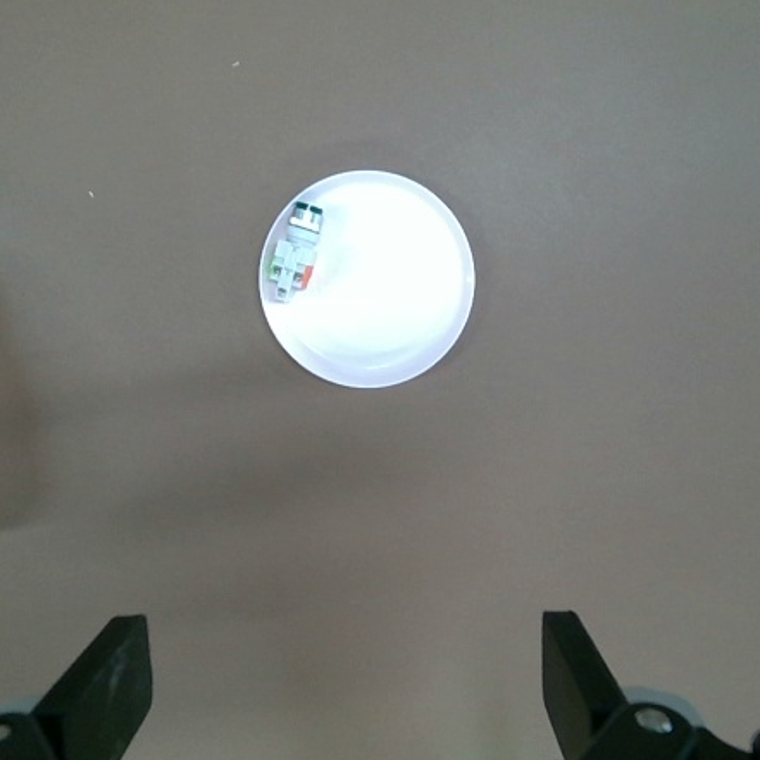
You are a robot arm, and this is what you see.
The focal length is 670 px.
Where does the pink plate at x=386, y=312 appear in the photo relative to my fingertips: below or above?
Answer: above
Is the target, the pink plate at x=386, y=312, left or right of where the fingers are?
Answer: right
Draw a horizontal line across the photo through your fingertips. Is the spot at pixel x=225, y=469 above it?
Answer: yes
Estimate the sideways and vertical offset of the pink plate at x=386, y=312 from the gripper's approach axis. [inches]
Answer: right: 0.5 in, then up: 2.8 in
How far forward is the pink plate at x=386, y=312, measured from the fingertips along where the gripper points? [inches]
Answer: approx. 17.3 in
